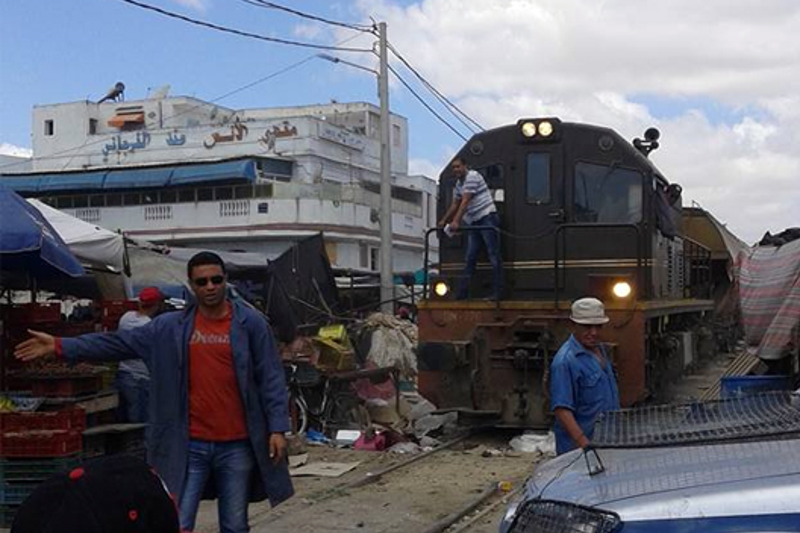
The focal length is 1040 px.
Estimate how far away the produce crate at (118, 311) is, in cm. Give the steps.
Edges: (100, 306), (136, 306)
Real size ≈ 35.7 cm
Size in pixels = 136 - 100 = 36 px
Depth = focal length * real size / size in pixels = 1040 * 35.7 / 36 = 1031.3 cm
